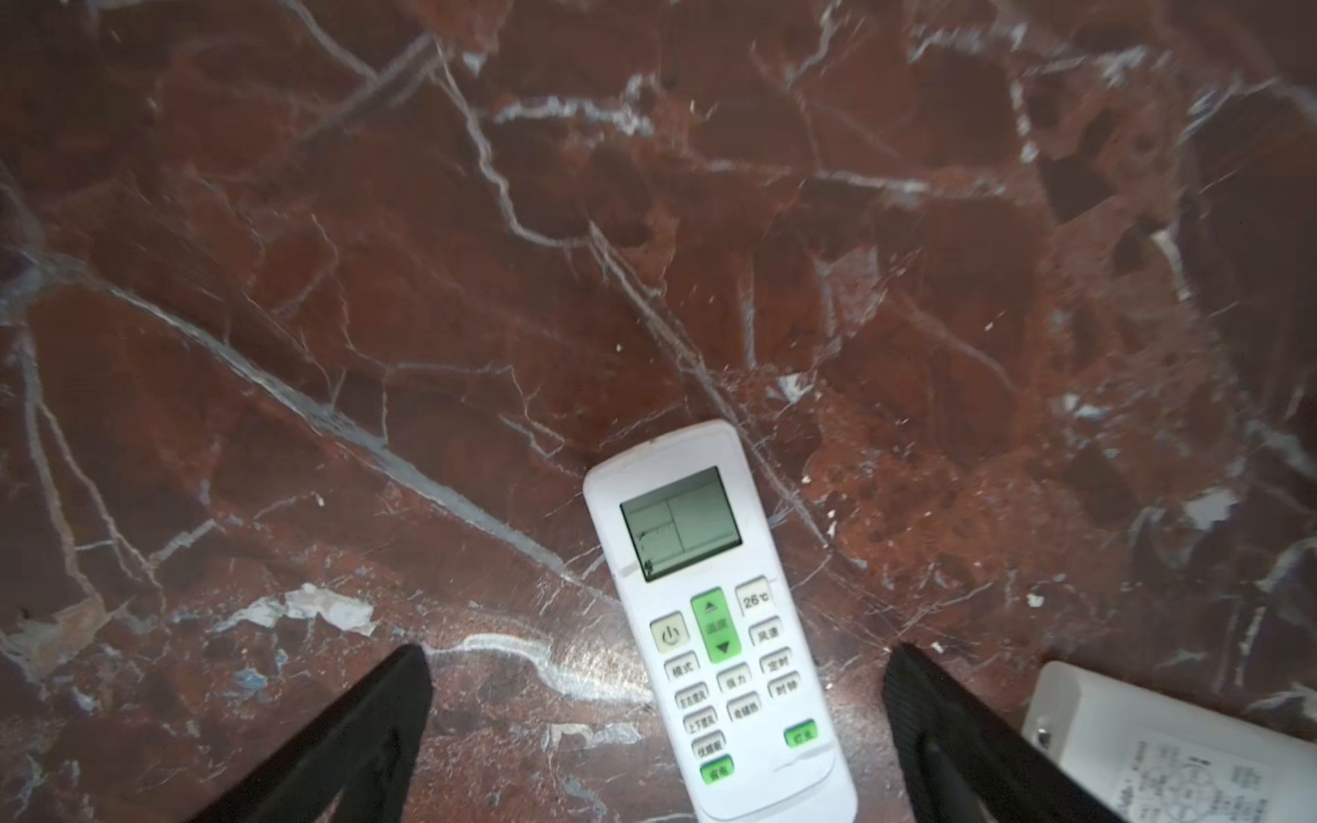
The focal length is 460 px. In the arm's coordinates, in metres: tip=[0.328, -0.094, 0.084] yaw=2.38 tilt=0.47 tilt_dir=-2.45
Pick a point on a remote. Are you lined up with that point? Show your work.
Remote: at (712, 612)
Spot straight below the gripper: (640, 571)
Offset right in the image ≈ 0.024 m
Offset up in the image ≈ -0.014 m
Image right, in the arm's axes = (cos(yaw), sin(yaw)) = (cos(2.38), sin(2.38)) = (-0.724, 0.690)
Image up, in the arm's axes = (-sin(yaw), cos(yaw)) = (-0.690, -0.724)
Move = offset right × image right + offset up × image up = 0.024 × (-0.724, 0.690) + (-0.014) × (-0.690, -0.724) = (-0.008, 0.027) m
Goal = tip + move = (0.328, -0.094) + (-0.008, 0.027) = (0.320, -0.067) m
Distance to move = √((-0.008)² + 0.027²) = 0.028 m
Lined up (within 0.02 m)? 0.028 ≥ 0.02, so no
